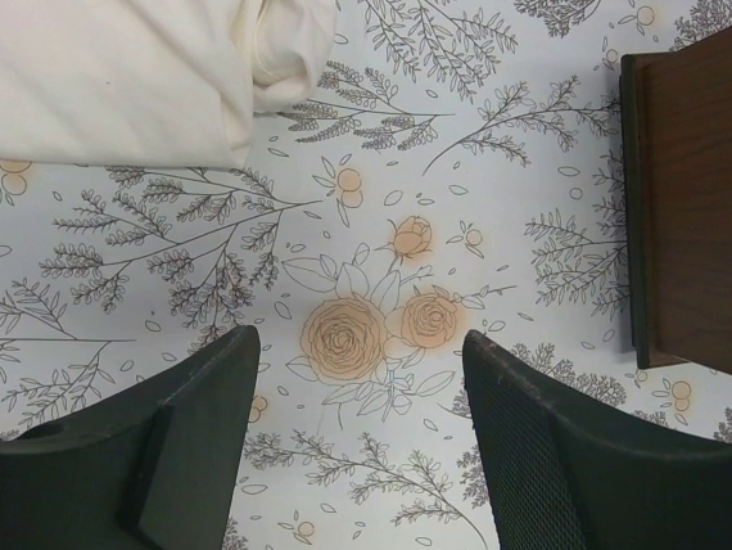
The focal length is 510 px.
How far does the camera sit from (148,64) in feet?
0.624

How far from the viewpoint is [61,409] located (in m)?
0.215

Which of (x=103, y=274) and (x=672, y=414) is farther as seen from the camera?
(x=672, y=414)

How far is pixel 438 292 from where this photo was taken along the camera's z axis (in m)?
0.237

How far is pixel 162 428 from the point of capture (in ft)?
0.267

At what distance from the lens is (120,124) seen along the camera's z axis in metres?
0.195

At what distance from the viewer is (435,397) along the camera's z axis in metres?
0.241

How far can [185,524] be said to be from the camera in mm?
92

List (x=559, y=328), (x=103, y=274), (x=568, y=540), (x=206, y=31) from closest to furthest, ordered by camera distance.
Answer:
(x=568, y=540) → (x=206, y=31) → (x=103, y=274) → (x=559, y=328)

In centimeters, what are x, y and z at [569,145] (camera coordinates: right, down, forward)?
(9.7, -6.2, 24.0)

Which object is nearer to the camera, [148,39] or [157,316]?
[148,39]

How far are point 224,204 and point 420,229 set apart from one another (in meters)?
0.089

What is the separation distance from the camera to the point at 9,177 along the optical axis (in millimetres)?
205

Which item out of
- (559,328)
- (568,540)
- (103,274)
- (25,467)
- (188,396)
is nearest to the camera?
(25,467)

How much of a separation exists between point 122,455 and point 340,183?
0.564 ft

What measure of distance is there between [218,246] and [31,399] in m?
0.104

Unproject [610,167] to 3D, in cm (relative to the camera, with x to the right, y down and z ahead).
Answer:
(11.9, -5.2, 24.5)

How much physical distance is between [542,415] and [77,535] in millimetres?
69

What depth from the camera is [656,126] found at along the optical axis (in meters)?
0.222

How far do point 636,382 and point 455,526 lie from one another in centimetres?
11.7

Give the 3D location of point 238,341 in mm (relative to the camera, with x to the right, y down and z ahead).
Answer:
(-33, 17, 130)

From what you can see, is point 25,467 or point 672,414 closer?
point 25,467

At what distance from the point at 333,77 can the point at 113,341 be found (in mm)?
150
